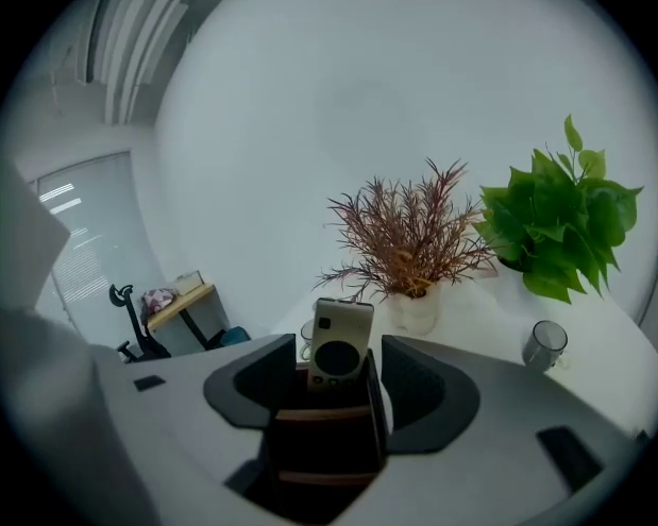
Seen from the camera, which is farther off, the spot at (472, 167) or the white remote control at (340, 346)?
the spot at (472, 167)
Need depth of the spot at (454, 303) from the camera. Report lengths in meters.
0.28 meters
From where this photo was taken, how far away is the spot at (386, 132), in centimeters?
29 centimeters
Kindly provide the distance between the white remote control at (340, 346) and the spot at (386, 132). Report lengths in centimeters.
41 centimeters
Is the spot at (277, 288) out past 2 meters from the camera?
no
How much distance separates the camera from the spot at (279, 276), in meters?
0.66 meters
